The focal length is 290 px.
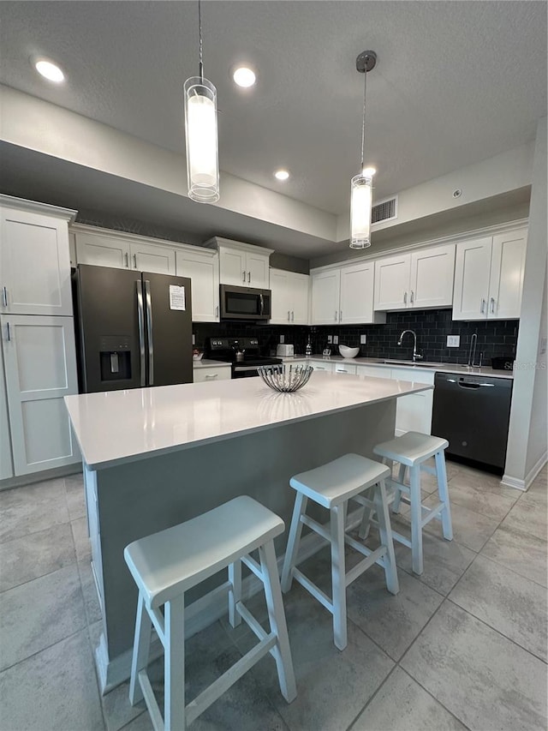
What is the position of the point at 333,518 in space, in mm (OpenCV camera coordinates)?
(242, 623, 1197)

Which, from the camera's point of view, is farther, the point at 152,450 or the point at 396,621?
the point at 396,621

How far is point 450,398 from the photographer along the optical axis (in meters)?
2.81

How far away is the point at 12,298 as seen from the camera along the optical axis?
223 centimetres

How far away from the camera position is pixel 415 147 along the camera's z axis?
7.88ft

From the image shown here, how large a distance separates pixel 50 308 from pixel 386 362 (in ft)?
11.6

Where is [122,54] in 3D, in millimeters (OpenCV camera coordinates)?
(-829, -1705, 1616)

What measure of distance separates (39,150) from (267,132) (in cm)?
157

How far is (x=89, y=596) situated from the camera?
1.43 meters

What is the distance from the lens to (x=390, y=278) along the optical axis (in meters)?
3.55

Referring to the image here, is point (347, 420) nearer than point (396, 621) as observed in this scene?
No

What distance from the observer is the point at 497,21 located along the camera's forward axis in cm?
145

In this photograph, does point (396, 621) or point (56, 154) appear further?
point (56, 154)

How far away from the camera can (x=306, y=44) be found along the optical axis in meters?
1.57

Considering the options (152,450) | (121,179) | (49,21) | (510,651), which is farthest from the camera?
(121,179)

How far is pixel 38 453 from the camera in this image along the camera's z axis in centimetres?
242

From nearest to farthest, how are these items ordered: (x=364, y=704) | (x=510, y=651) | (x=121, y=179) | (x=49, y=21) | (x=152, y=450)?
(x=152, y=450)
(x=364, y=704)
(x=510, y=651)
(x=49, y=21)
(x=121, y=179)

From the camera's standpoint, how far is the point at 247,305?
12.4 feet

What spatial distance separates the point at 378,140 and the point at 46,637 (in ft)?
11.8

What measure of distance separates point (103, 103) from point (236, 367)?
2449 mm

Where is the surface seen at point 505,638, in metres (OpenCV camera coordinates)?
(0.97, 1.14, 1.24)

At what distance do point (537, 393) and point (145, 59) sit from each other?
352 centimetres

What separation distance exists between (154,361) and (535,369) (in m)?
3.17
